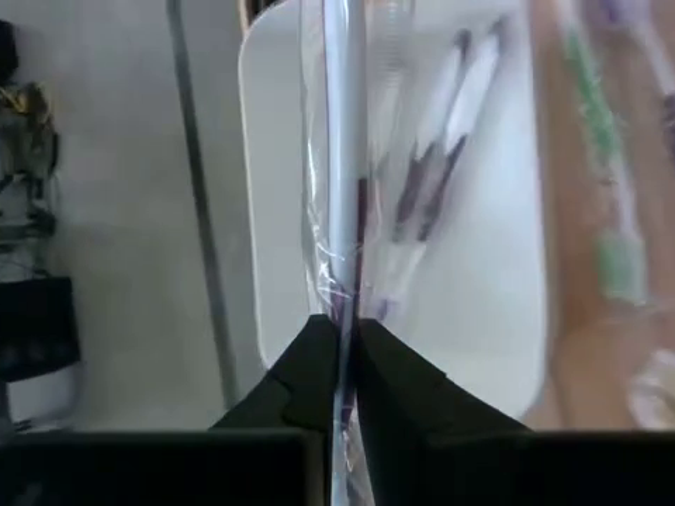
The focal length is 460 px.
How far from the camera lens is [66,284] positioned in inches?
89.39

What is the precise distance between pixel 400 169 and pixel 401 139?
0.053 feet

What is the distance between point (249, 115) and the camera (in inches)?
9.19

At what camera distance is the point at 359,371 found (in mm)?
91

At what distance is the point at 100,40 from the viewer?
1.972m

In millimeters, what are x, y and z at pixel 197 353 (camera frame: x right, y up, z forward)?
(-545, -390, 1724)

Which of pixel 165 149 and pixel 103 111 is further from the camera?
pixel 103 111

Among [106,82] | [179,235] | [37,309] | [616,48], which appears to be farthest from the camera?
[37,309]

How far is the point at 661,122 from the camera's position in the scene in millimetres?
203

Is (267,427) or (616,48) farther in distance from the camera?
(616,48)

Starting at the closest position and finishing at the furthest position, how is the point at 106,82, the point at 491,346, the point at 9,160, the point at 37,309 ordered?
1. the point at 491,346
2. the point at 106,82
3. the point at 37,309
4. the point at 9,160

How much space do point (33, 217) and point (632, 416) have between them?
2.866 meters

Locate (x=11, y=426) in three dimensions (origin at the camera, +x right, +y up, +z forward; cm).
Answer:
(-184.0, -98.2, 239.9)

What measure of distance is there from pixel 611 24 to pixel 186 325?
1.742m

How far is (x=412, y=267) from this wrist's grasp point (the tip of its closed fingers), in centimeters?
15.7

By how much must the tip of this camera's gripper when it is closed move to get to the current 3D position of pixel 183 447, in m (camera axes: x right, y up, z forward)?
(-0.013, 0.005, -0.076)

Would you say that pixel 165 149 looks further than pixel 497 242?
Yes

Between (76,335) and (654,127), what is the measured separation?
8.574 feet

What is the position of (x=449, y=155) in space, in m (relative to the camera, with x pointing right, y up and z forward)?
(0.058, 0.051, 0.246)

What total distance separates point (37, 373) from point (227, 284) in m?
1.308

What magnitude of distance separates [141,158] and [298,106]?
1822 mm

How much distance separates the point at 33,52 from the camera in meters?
2.344

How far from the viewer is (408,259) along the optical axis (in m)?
0.261

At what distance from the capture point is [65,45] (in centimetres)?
215.1

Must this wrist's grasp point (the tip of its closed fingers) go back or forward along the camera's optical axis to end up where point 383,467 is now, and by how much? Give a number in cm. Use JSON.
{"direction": "back", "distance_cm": 3.2}

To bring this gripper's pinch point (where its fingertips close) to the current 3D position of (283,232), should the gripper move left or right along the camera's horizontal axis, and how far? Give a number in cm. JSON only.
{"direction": "left", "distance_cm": 3.1}

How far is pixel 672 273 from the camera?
20.5 centimetres
